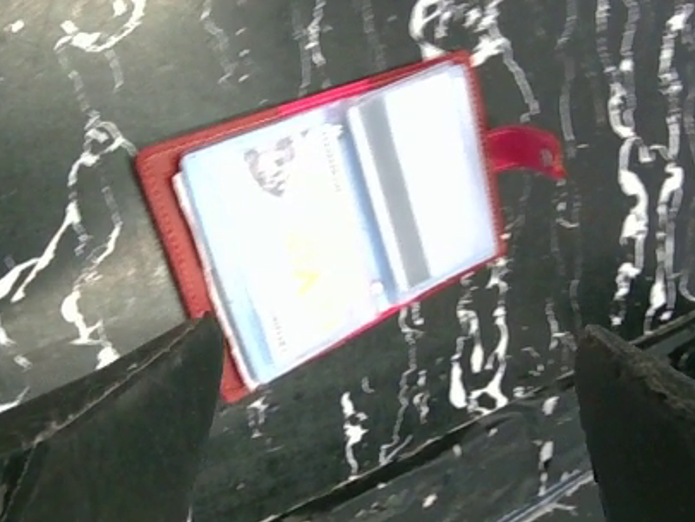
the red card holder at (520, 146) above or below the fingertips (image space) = above
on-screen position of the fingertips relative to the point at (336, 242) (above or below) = below
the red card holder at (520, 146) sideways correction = right: 5.7cm
